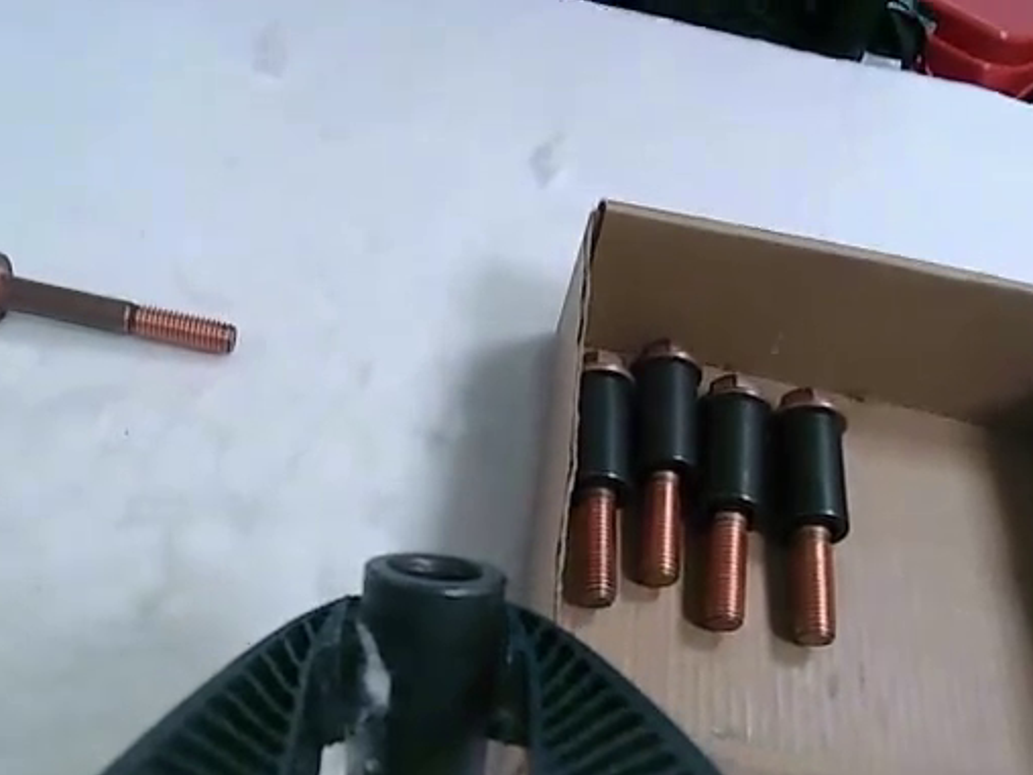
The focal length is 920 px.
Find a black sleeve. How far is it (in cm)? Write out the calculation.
Pixel: (426, 694)
Edge pixels: (361, 698), (491, 710)
Size in the image = √((491 - 361)² + (710 - 698)²) = 131 px
Physical size ≈ 1.8 cm
Depth = focal length × physical size / size in the image = 920 × 1.8 / 131 = 12.6 cm
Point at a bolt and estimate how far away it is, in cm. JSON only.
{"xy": [94, 312], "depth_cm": 25.5}
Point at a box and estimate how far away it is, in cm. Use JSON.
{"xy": [936, 340], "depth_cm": 25.9}
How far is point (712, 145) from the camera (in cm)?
34.9
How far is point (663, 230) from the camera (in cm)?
24.5
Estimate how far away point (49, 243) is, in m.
0.280
